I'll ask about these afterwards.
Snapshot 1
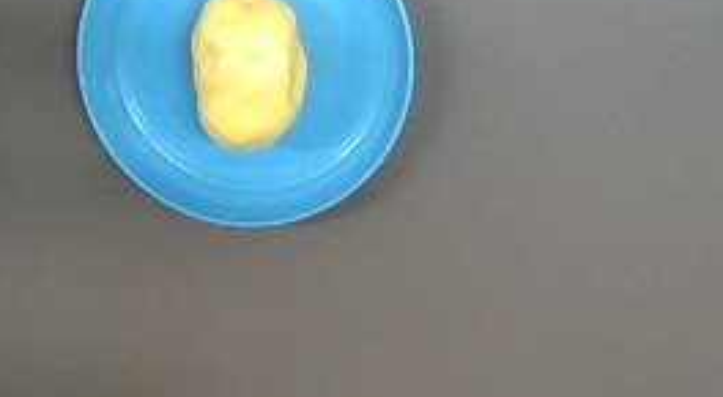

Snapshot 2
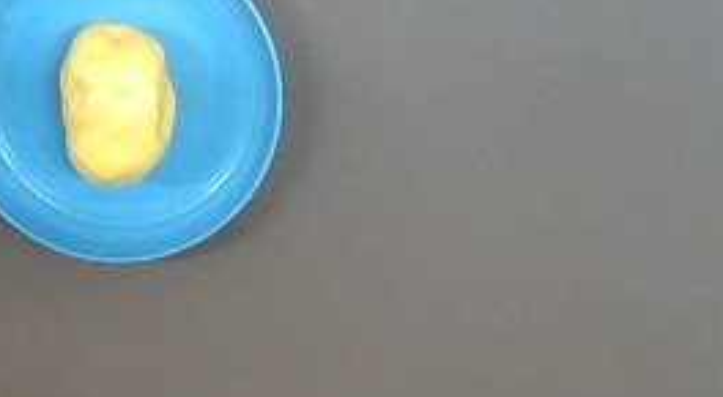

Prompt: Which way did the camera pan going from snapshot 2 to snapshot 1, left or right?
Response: left

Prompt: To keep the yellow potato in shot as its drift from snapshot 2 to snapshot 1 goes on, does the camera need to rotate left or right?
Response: right

